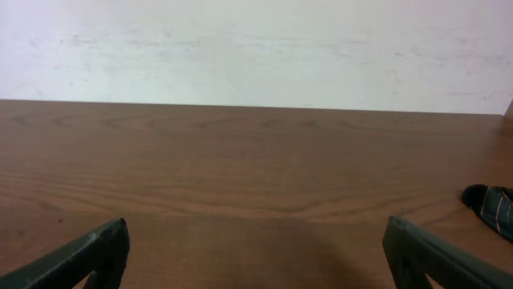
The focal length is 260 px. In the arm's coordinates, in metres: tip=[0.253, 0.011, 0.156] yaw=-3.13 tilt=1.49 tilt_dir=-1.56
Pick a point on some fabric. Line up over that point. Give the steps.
Fabric: at (486, 199)
Spot straight below the gripper: below the image
Error right in the image ~ 0.288 m
Error up in the image ~ 0.182 m
Image right, in the arm's axes = (cos(yaw), sin(yaw)) = (cos(-3.13), sin(-3.13)) = (-1.000, -0.012)
Image up, in the arm's axes = (-sin(yaw), cos(yaw)) = (0.012, -1.000)
Move = error right * image right + error up * image up = 0.288 * (-1.000, -0.012) + 0.182 * (0.012, -1.000) = (-0.286, -0.185) m
New position = tip + move = (0.253, 0.011) + (-0.286, -0.185) = (-0.033, -0.174) m
Distance to move = sqrt((-0.286)**2 + (-0.185)**2) = 0.341 m
Lined up already (within 0.02 m)? 0.341 >= 0.02, so no
